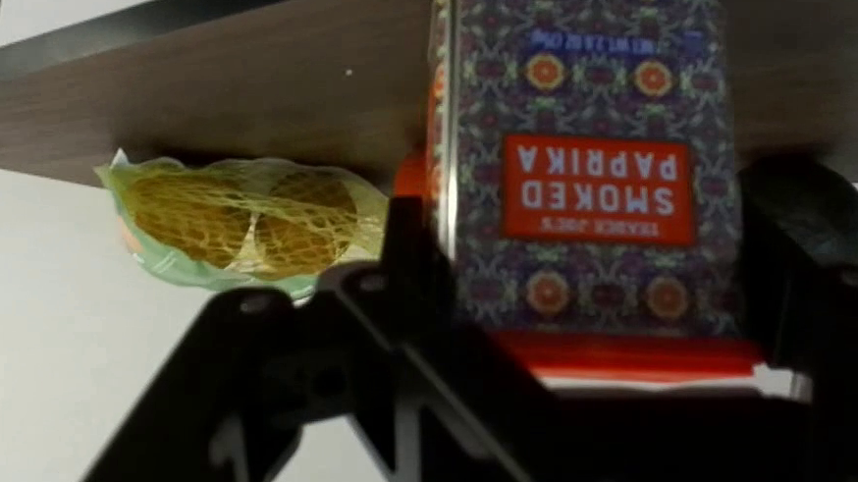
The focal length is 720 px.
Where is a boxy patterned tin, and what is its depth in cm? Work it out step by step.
Position in the image: (581, 163)
Opposite edges: (428, 152), (734, 162)
Size in pixels = sqrt((734 - 428)**2 + (162 - 152)**2) = 306 px
Real size ~ 5.9 cm
Depth = focal length * real size / size in pixels = 720 * 5.9 / 306 = 13.9 cm
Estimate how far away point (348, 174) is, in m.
0.345
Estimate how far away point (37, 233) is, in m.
0.887
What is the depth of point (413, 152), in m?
0.295
